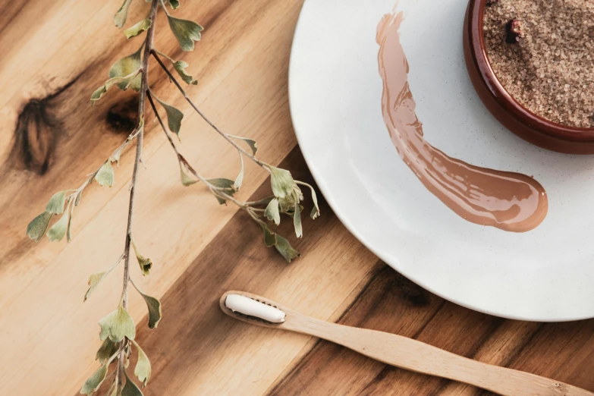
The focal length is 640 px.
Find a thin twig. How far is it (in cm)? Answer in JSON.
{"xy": [205, 117], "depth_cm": 29.5}
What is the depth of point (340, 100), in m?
0.303
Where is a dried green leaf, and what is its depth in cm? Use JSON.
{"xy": [111, 83], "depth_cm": 25.9}
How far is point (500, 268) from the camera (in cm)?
30.3
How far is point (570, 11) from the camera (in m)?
0.277
